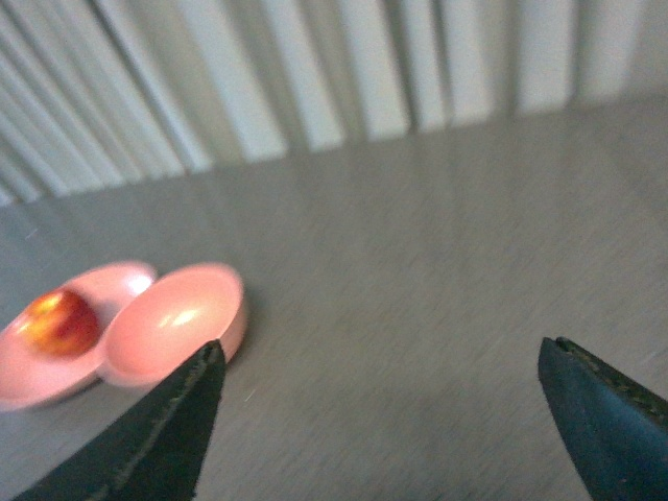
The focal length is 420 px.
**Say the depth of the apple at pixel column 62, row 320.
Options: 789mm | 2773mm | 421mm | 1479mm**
421mm

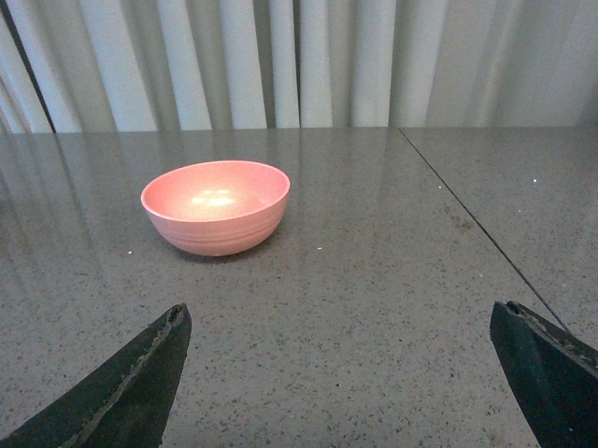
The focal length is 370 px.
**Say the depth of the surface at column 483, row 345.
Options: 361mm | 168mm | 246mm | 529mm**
246mm

